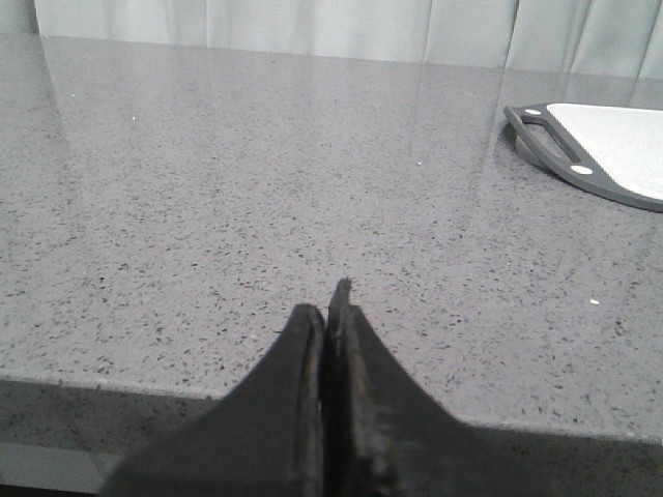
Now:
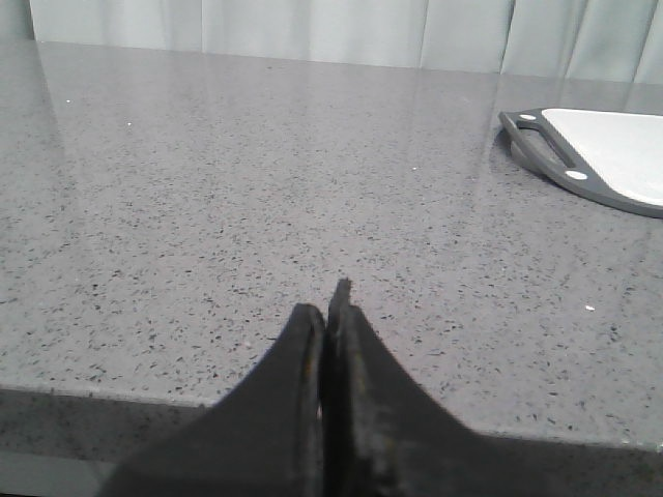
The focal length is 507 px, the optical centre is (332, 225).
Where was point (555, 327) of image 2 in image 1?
[561, 321]
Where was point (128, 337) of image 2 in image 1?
[135, 329]
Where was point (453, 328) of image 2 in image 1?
[458, 322]
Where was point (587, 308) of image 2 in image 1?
[593, 302]
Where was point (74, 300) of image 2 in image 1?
[81, 293]
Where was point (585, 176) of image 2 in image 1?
[590, 171]
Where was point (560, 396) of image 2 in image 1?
[566, 389]
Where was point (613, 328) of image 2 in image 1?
[618, 322]
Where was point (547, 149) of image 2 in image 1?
[552, 144]
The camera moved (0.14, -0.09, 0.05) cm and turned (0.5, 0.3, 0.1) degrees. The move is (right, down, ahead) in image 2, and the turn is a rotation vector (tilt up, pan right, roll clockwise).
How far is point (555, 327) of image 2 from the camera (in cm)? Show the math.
Same point in image 1: (561, 321)
Lens distortion: small
Without the rotation = (561, 321) rotated by (-0.5, -0.3, -0.1) degrees = (558, 325)
Parallax in x = 558 - 555 = 3 px, too small to triangulate
Depth by eye ≈ 23.2 cm
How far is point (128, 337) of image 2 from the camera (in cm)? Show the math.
Same point in image 1: (135, 329)
Lens distortion: small
Without the rotation = (135, 329) rotated by (-0.5, -0.3, -0.1) degrees = (132, 334)
Parallax in x = 132 - 128 = 4 px, too small to triangulate
Depth by eye ≈ 21.3 cm
